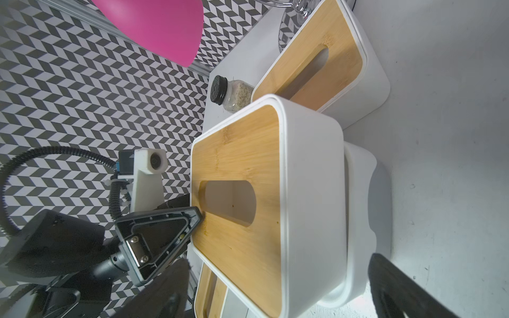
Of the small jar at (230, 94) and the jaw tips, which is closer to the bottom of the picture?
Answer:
the jaw tips
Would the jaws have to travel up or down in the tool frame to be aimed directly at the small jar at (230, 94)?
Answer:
up
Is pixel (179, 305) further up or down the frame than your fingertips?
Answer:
down
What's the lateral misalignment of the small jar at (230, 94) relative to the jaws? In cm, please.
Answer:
left: 6.3 cm
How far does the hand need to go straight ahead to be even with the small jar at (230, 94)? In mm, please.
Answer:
252 mm
